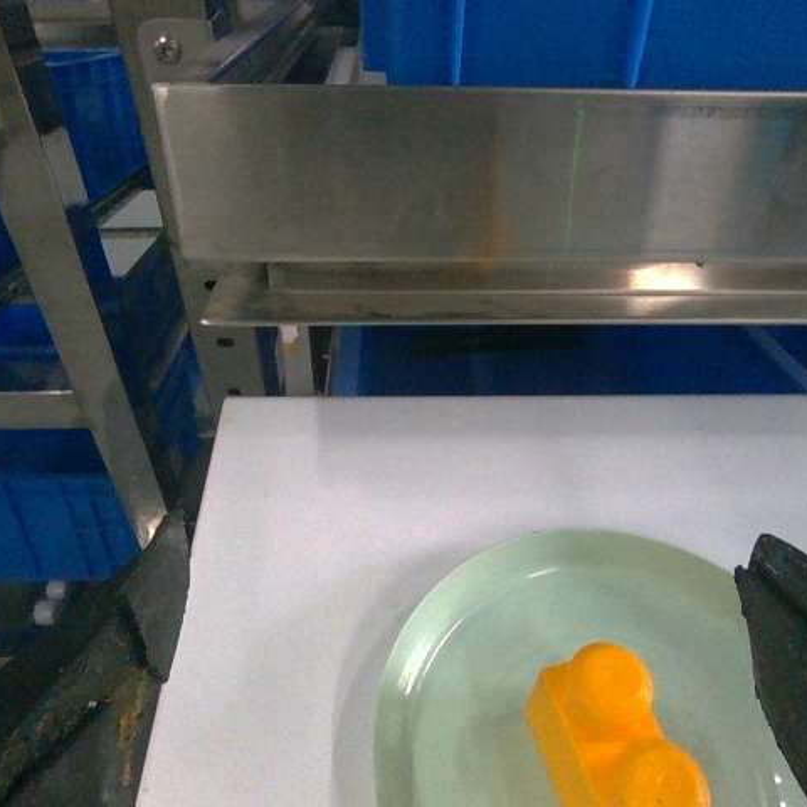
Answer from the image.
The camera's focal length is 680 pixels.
**Question:** Measured only along the gripper's pointing direction, how far away from the fingertips is the green plate at [553, 589], in cm? Just the number.
**Answer:** 14.3

**Question:** For a straight-on approach to the green plate at [553, 589], what lateral and vertical repositioning does the gripper need first, in cm? Just the number. Use signs: + is right and down.
**Answer:** (+6.0, +14.5)

